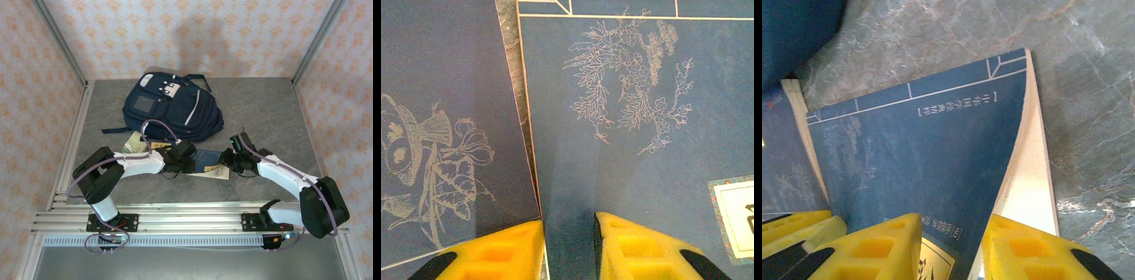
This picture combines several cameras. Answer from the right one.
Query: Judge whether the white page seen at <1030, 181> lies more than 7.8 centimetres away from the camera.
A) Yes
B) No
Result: A)
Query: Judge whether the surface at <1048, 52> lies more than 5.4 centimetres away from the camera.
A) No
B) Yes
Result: B)
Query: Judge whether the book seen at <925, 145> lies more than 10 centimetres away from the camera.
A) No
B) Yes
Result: B)
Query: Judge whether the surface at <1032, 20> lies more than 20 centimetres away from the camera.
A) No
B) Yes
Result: A)
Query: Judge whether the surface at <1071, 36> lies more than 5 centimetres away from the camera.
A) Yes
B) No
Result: A)
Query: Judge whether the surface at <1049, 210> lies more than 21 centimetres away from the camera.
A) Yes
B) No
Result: B)
